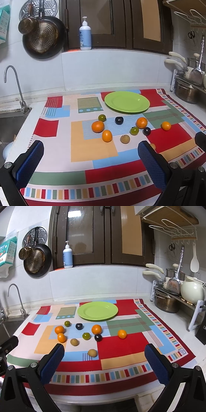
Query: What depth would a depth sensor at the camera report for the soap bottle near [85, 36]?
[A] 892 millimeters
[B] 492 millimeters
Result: B
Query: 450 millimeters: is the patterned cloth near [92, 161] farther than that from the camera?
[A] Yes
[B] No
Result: B
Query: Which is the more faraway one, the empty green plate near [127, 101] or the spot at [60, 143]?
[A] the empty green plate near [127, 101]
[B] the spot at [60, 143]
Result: A
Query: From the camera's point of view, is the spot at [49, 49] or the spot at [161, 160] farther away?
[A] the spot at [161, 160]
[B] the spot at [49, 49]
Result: B
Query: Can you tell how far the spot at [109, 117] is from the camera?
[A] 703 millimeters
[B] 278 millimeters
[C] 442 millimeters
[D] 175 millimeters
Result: C
